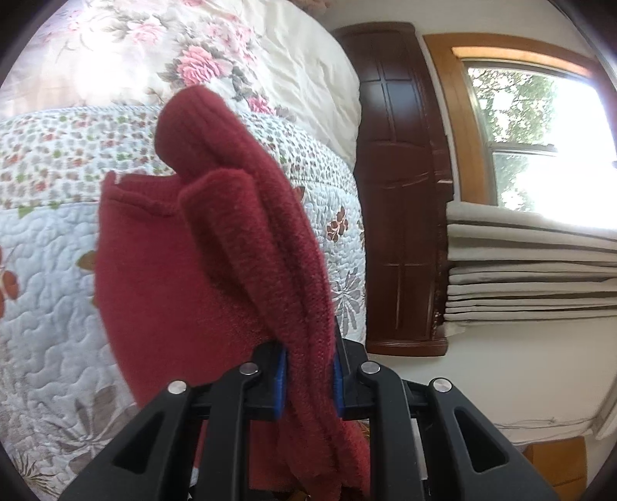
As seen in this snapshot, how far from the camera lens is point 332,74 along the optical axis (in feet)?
2.211

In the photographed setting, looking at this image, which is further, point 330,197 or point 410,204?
point 410,204

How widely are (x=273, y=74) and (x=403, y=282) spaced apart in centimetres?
97.3

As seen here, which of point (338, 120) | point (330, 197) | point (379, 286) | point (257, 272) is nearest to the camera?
point (257, 272)

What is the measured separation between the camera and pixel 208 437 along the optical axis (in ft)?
0.149

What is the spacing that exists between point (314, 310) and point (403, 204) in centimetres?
101.4

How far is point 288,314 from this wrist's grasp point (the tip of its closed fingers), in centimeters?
4.3

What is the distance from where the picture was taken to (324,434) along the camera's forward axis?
0.087 metres

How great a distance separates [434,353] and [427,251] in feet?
1.730

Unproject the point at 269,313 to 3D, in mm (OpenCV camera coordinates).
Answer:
(-15, 19, 92)

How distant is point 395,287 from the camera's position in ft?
3.450

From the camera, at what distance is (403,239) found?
0.999 m

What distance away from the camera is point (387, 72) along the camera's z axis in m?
0.851

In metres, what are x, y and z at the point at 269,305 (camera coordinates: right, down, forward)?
(-0.015, 0.016, 0.091)

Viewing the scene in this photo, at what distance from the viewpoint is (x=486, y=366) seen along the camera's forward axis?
0.938m

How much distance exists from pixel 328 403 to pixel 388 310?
108.1 cm

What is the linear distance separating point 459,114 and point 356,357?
4.215 feet

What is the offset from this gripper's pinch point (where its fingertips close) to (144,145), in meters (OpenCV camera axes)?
(-0.217, -0.193, 0.103)

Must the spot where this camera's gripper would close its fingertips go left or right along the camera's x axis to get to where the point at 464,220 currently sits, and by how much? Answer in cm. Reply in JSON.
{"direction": "right", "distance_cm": 64.8}

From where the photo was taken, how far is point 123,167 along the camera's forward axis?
21.4cm

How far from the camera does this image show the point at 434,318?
1002mm

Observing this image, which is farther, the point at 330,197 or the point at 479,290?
the point at 479,290

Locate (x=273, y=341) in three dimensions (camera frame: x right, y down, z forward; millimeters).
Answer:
(-14, 32, 97)

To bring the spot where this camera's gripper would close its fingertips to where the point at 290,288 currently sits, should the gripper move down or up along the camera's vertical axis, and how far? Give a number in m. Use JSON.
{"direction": "up", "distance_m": 0.026}

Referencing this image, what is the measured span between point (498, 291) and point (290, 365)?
1104 mm

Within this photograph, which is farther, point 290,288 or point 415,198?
point 415,198

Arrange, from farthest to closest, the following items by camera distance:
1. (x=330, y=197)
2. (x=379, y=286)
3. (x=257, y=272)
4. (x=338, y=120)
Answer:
(x=379, y=286)
(x=338, y=120)
(x=330, y=197)
(x=257, y=272)
